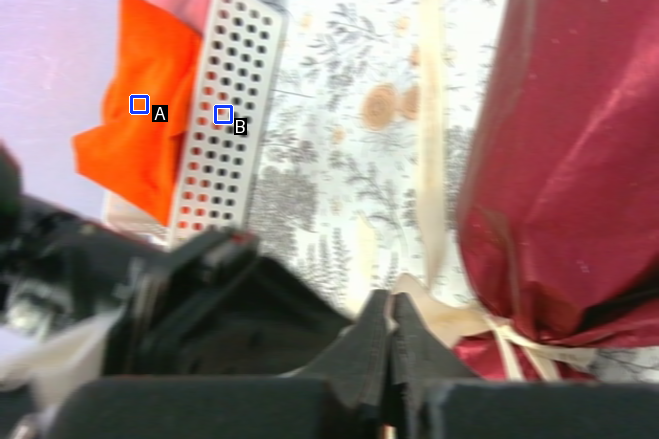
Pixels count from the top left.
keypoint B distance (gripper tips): 38.1cm.
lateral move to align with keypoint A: Left: 25.6cm.
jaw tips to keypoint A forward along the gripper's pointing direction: 31.7cm.
